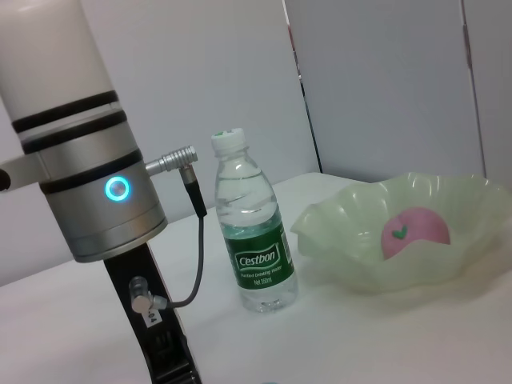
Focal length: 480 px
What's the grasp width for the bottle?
5.8 cm
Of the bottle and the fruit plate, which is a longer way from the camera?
The fruit plate
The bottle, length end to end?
17.8 cm
